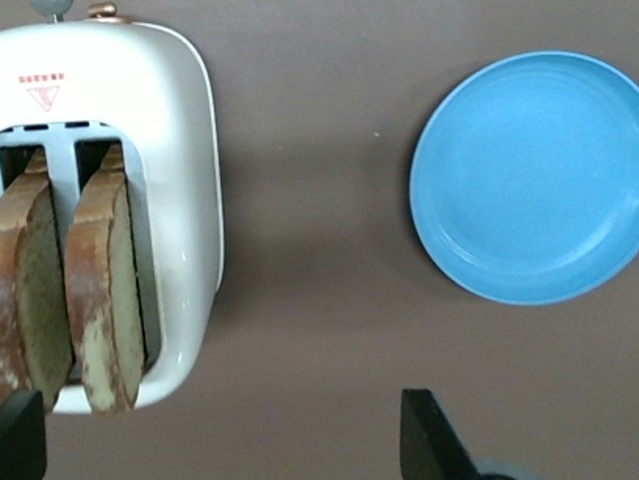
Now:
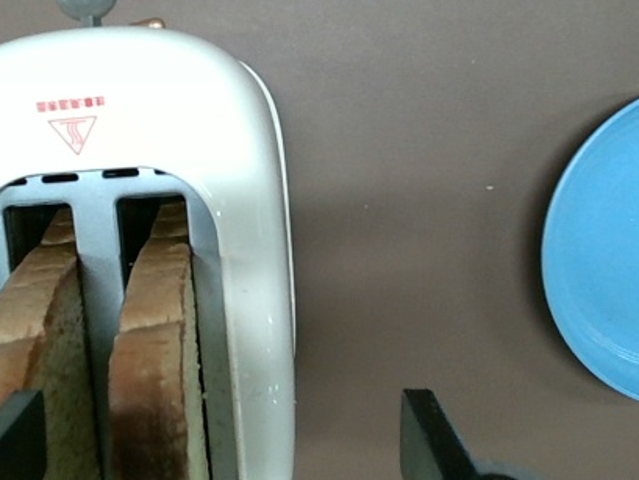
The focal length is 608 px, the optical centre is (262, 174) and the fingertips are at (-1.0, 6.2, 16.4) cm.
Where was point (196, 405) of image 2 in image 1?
[129, 276]
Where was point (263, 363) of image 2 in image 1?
[175, 252]
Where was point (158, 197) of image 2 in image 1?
[103, 141]
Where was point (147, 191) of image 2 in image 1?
[95, 137]
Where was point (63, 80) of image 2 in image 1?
[36, 61]
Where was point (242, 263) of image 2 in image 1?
[160, 185]
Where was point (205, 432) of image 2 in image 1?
[138, 297]
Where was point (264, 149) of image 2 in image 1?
[177, 108]
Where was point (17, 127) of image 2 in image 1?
[5, 92]
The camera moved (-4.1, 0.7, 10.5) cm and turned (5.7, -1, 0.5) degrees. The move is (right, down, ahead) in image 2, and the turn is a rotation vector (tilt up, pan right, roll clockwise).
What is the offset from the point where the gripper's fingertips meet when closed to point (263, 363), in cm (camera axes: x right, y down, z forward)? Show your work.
Match in image 1: (175, 252)
Lens distortion: small
Without the rotation = (175, 252) rotated by (-5.7, 1, -0.5) degrees = (185, 315)
Disparity in x = 185 - 263 = -78 px
Pixels from centre = 185 - 262 = -77 px
Depth = (focal length * move right - pixels from centre * move ahead) / disparity = (608 * (-4.1) - (-77) * 10.5) / (-78) = (-2492.8 - (-808.5)) / (-78) = -1684.3 / (-78) = 21.6 cm
Right of the camera = (x - centre x) * depth / focal length = (263 - 262) * 21.6 / 608 = 0.0 cm
Down from the camera = (y - centre y) * depth / focal length = (363 - 174) * 21.6 / 608 = 6.7 cm
Offset = (right, down, depth) - fingertips = (0.0, 6.7, 21.6) - (-1.0, 6.2, 16.4) = (1.0, 0.5, 5.2) cm
Between the fingers? no
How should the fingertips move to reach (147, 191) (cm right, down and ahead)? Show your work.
Match in image 1: (95, 137)
Lens distortion: small
Without the rotation = (95, 137) rotated by (-5.7, 1, -0.5) degrees = (106, 199)
Disparity in x = 106 - 147 = -41 px
Pixels from centre = 106 - 262 = -156 px
Depth = (focal length * move right - pixels from centre * move ahead) / disparity = (608 * (-4.1) - (-156) * 10.5) / (-41) = (-2492.8 - (-1638)) / (-41) = -854.8 / (-41) = 20.8 cm
Right of the camera = (x - centre x) * depth / focal length = (147 - 262) * 20.8 / 608 = -3.9 cm
Down from the camera = (y - centre y) * depth / focal length = (191 - 174) * 20.8 / 608 = 0.6 cm
Offset = (right, down, depth) - fingertips = (-3.9, 0.6, 20.8) - (-1.0, 6.2, 16.4) = (-2.9, -5.6, 4.4) cm
Between the fingers? no
